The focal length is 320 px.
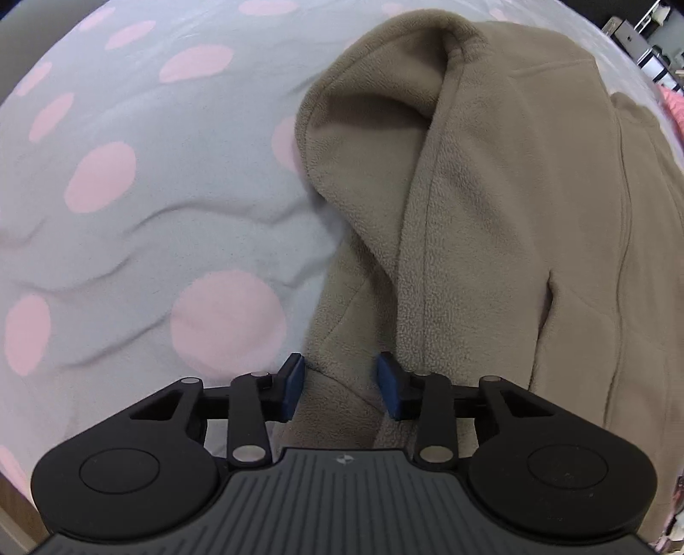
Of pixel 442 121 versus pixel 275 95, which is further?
pixel 275 95

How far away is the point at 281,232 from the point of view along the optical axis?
218 millimetres

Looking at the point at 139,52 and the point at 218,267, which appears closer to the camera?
the point at 218,267

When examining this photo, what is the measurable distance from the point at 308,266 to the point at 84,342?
18.1cm

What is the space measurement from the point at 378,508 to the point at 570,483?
0.039 metres

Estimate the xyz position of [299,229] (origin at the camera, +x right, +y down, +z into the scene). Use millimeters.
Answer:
(-32, -39, 220)

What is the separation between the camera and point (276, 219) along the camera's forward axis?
0.220 metres

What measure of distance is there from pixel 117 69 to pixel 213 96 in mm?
170

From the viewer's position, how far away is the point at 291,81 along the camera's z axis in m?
0.260

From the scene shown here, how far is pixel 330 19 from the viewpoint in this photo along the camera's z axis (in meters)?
0.303

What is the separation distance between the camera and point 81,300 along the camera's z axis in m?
0.180

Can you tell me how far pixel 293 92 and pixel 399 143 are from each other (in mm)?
138

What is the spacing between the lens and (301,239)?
0.218 meters

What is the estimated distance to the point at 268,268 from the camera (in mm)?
210

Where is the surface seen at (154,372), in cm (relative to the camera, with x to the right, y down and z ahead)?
(-12.7, 5.9, 18.1)

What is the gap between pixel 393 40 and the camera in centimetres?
15.7
